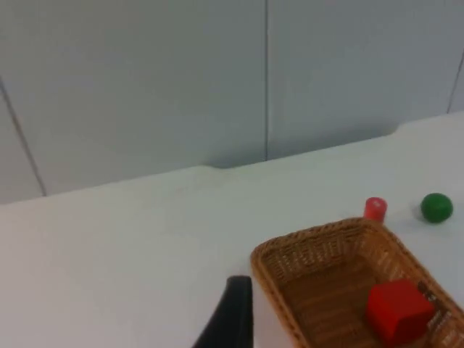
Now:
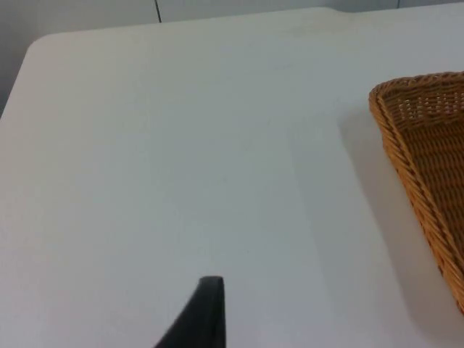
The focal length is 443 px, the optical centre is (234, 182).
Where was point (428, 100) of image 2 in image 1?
[302, 253]
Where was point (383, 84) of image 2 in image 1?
[260, 246]
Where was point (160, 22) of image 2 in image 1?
[44, 195]
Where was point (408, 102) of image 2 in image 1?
[285, 257]
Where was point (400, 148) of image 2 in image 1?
[283, 313]
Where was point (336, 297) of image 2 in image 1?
out of view
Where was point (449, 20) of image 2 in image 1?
[310, 167]
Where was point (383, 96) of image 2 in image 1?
[263, 257]
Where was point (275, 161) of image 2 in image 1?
[171, 335]
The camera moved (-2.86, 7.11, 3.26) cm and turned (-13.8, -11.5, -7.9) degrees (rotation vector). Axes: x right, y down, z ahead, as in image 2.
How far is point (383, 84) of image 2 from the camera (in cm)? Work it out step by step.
Same point in image 1: (260, 246)
Lens distortion: small
Corrected for the turn = (260, 246) rotated by (13.8, 11.5, 7.9) degrees = (349, 148)
Shift in y = 148 - 84 = 64 px
Pixels from centre = 148 - 182 = -34 px
Depth = (focal length * move down - pixels from centre * move ahead) / shift = (443 * 7.11 - (-34) * 3.26) / 64 = (3149.73 - (-110.84)) / 64 = 3260.57 / 64 = 50.9 cm
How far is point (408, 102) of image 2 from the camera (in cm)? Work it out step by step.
Same point in image 1: (285, 257)
Lens distortion: small
Corrected for the turn = (285, 257) rotated by (13.8, 11.5, 7.9) degrees = (373, 163)
Shift in y = 163 - 102 = 61 px
Pixels from centre = 163 - 182 = -19 px
Depth = (focal length * move down - pixels from centre * move ahead) / shift = (443 * 7.11 - (-19) * 3.26) / 61 = (3149.73 - (-61.94)) / 61 = 3211.67 / 61 = 52.7 cm
